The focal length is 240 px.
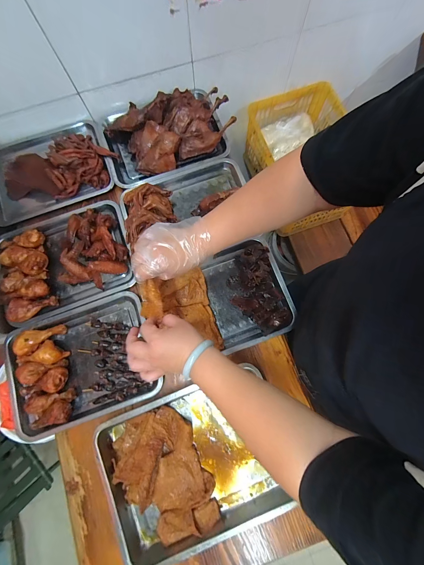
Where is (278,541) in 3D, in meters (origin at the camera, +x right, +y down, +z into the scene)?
(0.145, 0.564, 0.516)

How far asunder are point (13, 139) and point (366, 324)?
98.5 centimetres

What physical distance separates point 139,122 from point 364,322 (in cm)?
73.2

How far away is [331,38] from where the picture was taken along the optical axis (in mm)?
781

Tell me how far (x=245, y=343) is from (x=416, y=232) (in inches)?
16.89

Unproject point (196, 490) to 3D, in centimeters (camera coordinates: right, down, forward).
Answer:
(-3.5, 44.9, 51.3)

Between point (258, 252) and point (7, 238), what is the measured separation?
660 mm

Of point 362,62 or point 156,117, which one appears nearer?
point 156,117

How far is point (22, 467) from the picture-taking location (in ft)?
3.308

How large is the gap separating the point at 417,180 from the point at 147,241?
0.347 m

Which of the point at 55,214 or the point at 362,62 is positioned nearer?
the point at 55,214

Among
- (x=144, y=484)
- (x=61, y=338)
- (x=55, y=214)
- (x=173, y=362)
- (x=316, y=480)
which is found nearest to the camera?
(x=316, y=480)

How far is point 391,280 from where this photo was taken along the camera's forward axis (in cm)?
23.9

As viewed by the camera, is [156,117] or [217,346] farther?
[156,117]

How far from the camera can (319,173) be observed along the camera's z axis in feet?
1.009

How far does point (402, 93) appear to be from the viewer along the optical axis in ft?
0.749

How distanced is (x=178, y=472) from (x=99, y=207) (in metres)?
0.687

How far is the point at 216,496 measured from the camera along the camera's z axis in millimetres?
532

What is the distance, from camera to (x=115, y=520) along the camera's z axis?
49.9cm

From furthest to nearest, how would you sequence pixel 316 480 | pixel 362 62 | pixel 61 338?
pixel 362 62
pixel 61 338
pixel 316 480

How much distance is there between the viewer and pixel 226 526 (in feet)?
1.609

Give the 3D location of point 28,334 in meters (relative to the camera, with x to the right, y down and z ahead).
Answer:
(-0.438, 0.125, 0.567)

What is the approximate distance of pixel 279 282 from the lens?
1.979ft
